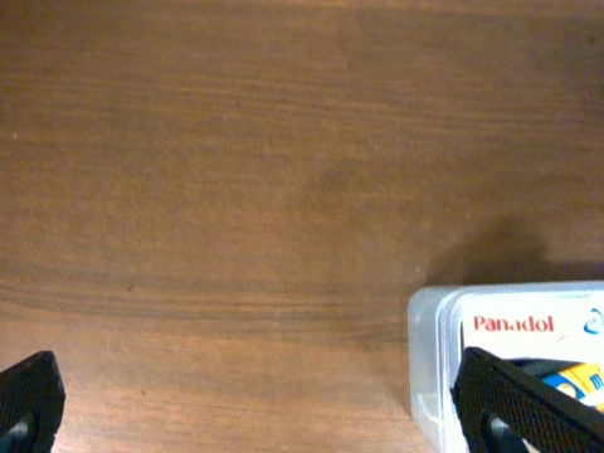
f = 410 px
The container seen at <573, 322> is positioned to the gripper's right.
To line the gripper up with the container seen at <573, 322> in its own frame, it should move 206 mm to the right and 103 mm down.
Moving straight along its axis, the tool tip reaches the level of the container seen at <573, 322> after 143 mm.
